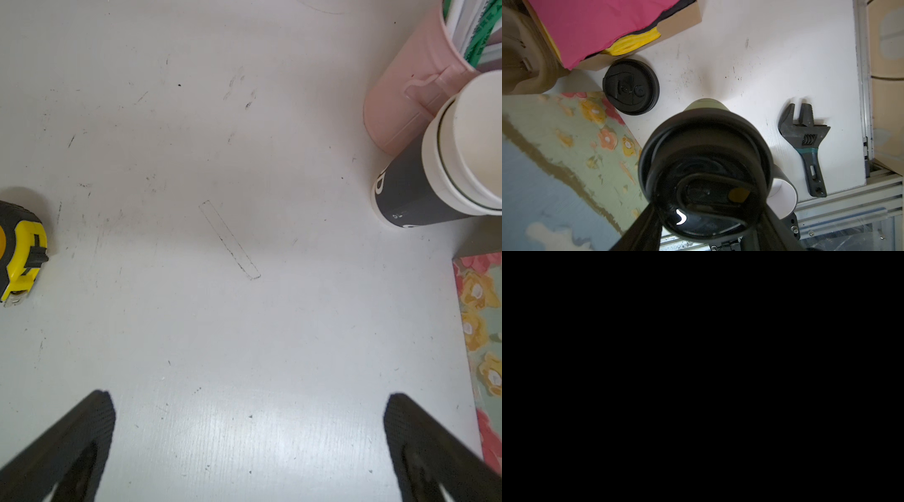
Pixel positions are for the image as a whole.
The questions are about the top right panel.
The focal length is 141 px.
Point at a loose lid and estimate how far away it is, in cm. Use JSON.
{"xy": [631, 87], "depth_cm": 22.9}
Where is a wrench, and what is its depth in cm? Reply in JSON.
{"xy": [807, 139], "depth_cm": 25.3}
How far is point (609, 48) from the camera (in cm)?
19.9
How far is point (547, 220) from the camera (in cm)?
12.5
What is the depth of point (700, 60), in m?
0.242
